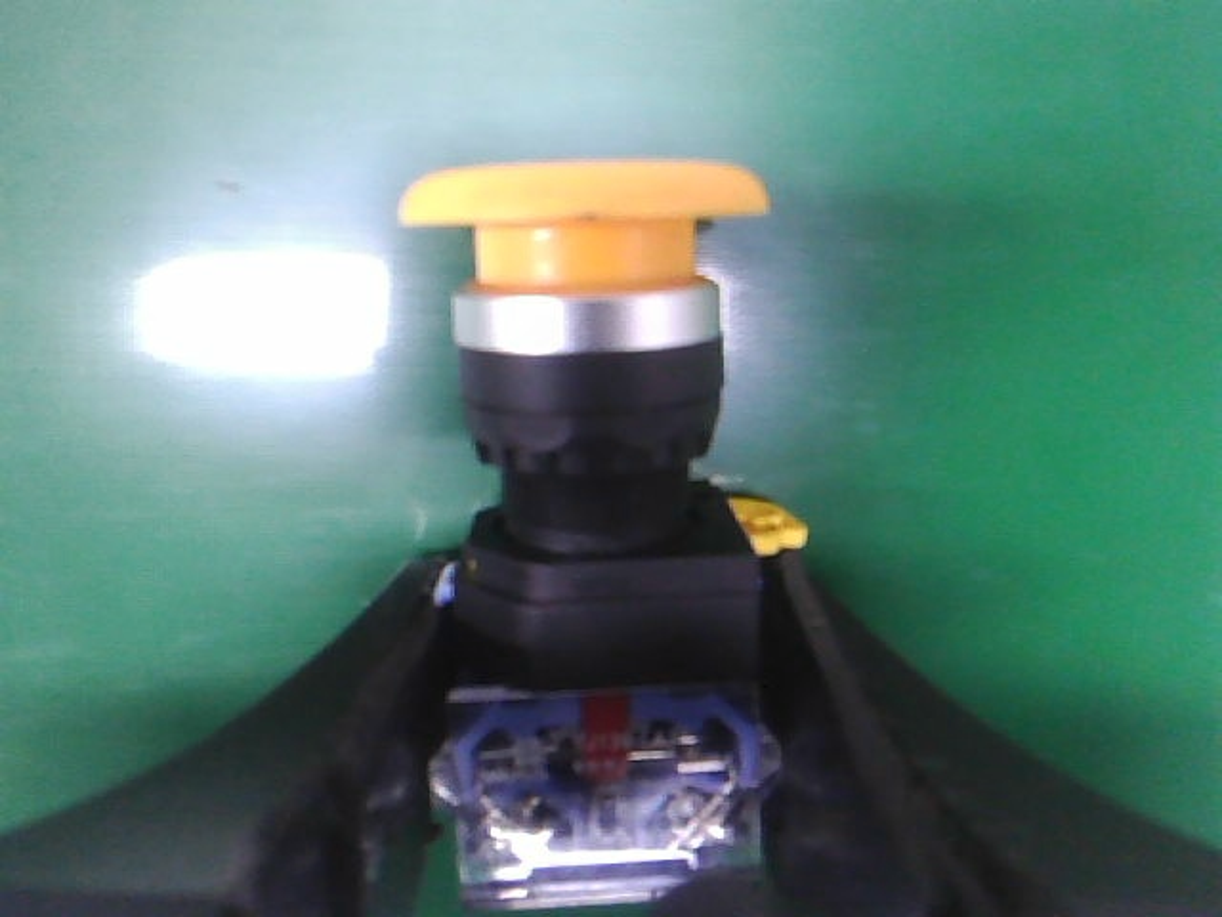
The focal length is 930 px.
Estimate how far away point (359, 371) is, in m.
0.123
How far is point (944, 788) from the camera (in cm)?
7.5
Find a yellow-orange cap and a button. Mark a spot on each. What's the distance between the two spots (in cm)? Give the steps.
Yellow-orange cap: pixel (583, 191), depth ≈ 8.9 cm
Button: pixel (583, 344), depth ≈ 9.3 cm
Difference in the image plane ≈ 1.4 cm
Depth difference = 9.3 − 8.9 = 0.4 cm
Distance = √(difference in the image plane² + depth difference²) = √(1.4² + 0.4²) = 1.5 cm
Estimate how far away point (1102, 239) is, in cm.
12.6
